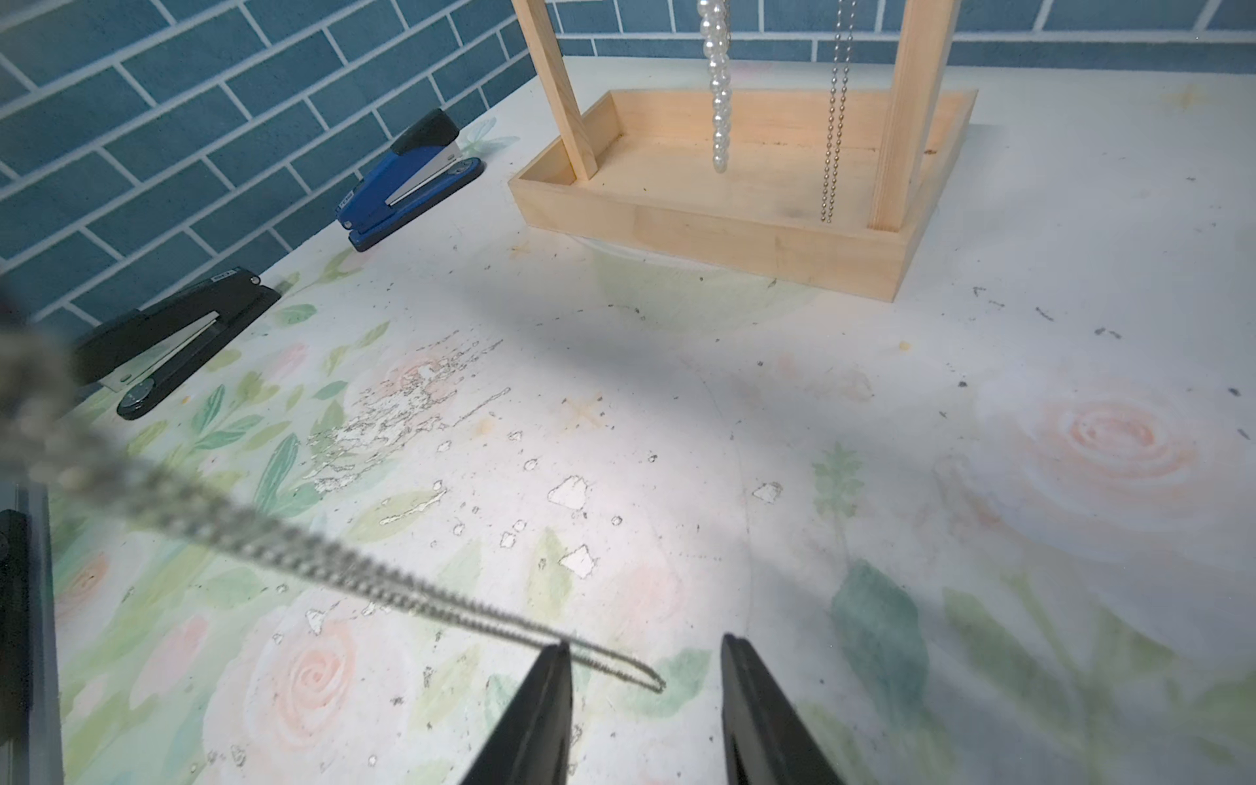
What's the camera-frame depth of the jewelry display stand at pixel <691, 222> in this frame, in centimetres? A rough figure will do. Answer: 30 centimetres
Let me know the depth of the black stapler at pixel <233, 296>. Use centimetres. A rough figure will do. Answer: 41 centimetres
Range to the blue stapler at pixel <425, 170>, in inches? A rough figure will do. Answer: 18 inches
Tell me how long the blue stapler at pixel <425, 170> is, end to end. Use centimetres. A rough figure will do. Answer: 14 centimetres
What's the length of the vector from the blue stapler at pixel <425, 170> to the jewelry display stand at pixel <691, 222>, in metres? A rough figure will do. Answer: 0.32 metres
